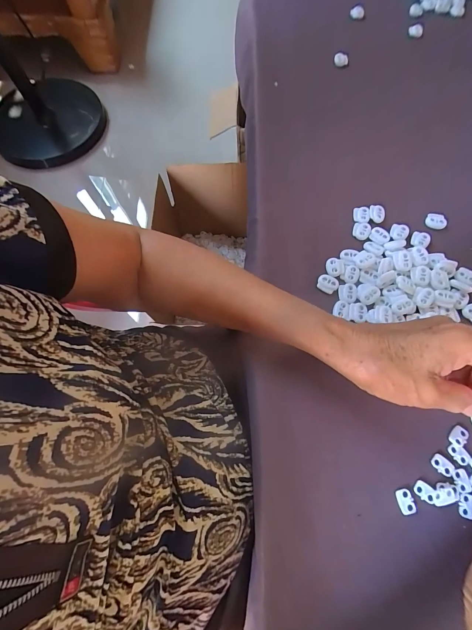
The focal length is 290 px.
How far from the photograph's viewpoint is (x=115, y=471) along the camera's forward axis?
7.04 inches

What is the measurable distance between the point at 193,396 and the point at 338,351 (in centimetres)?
14.6

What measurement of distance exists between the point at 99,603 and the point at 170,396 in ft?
0.45

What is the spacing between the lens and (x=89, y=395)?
0.17 meters

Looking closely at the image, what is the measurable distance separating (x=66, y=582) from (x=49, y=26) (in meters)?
1.60

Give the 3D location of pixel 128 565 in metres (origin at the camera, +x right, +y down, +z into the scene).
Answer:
(-0.065, 0.152, 0.174)

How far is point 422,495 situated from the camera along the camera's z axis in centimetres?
24.9

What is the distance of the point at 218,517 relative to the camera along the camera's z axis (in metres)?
0.24

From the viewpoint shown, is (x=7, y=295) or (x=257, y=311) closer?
(x=7, y=295)

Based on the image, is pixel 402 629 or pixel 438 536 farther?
pixel 438 536

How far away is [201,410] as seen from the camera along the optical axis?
0.912 feet

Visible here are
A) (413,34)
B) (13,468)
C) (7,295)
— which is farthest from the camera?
(413,34)

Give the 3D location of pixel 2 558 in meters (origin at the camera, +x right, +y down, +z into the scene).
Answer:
(-0.103, 0.107, 0.126)

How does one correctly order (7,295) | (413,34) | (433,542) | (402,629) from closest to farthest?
(7,295)
(402,629)
(433,542)
(413,34)

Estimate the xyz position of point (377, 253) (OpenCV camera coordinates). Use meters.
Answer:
(0.157, -0.069, 0.319)

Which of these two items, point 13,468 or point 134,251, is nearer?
point 13,468

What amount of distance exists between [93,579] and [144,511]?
4.2cm

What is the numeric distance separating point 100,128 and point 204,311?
4.447ft

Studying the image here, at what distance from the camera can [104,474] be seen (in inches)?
6.69

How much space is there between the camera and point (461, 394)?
0.21 m

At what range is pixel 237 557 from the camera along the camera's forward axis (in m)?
0.27

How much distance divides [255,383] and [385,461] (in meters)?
0.13

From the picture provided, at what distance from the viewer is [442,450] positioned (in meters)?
0.26
